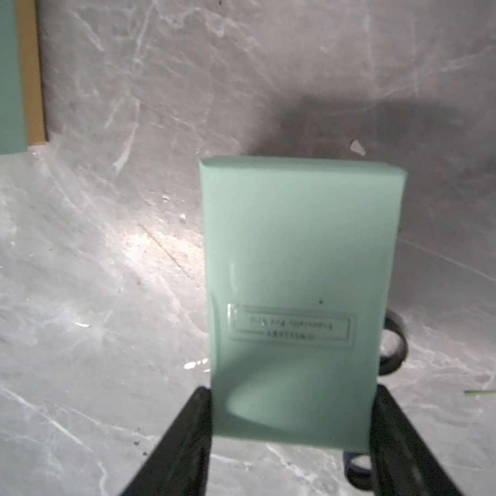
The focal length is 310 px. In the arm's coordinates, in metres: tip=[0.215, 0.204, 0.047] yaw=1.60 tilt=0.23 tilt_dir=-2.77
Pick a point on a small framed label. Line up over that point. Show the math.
Small framed label: pixel (291, 329)
Going straight down, the gripper lands at: (282, 405)
Gap right in the picture ≈ 0.003 m
Gap up in the picture ≈ 0.027 m
Picture right, in the arm's axes = (cos(yaw), sin(yaw)) = (cos(1.60), sin(1.60)) = (-0.029, 1.000)
Picture up, in the arm's axes = (-sin(yaw), cos(yaw)) = (-1.000, -0.029)
Move = gap right × picture right + gap up × picture up = 0.003 × (-0.029, 1.000) + 0.027 × (-1.000, -0.029) = (-0.027, 0.002) m
Goal = tip + move = (0.215, 0.204) + (-0.027, 0.002) = (0.188, 0.206) m
Distance to move = √((-0.027)² + 0.002²) = 0.027 m
Lined up before moving (within 0.02 m)? 0.027 ≥ 0.02, so no
